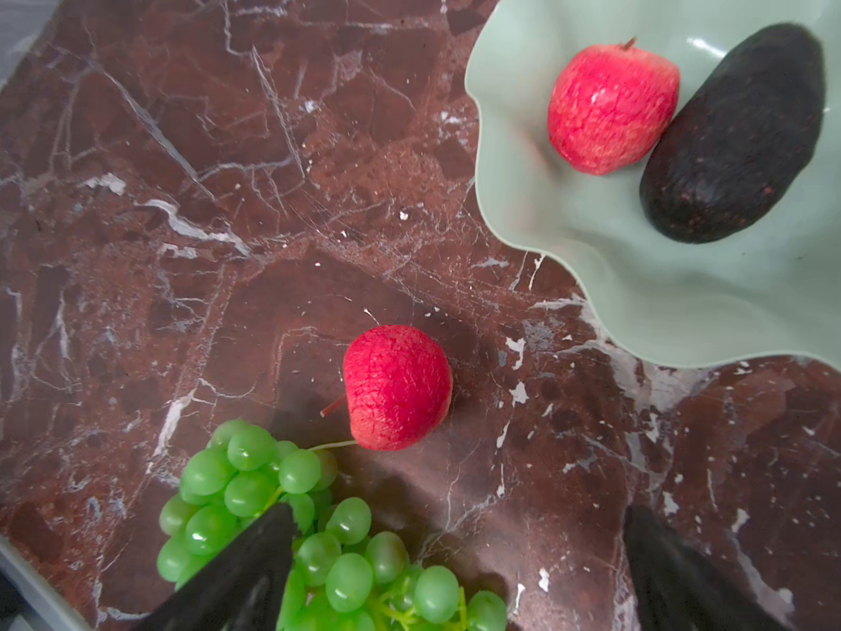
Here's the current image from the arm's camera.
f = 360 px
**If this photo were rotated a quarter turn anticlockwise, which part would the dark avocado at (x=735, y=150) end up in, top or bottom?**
top

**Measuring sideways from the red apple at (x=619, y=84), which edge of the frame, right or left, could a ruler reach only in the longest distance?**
left

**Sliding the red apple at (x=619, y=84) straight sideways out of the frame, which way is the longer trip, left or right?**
left

